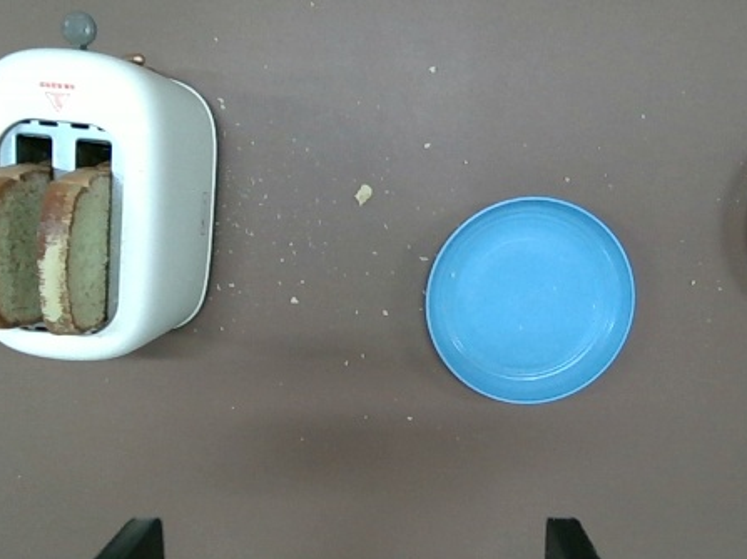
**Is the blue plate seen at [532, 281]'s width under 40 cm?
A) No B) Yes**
B

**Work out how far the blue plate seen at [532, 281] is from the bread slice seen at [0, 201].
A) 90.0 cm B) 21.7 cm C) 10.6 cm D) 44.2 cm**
D

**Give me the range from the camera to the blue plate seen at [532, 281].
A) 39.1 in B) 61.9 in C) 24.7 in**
C

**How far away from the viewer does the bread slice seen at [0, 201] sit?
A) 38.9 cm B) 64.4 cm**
A

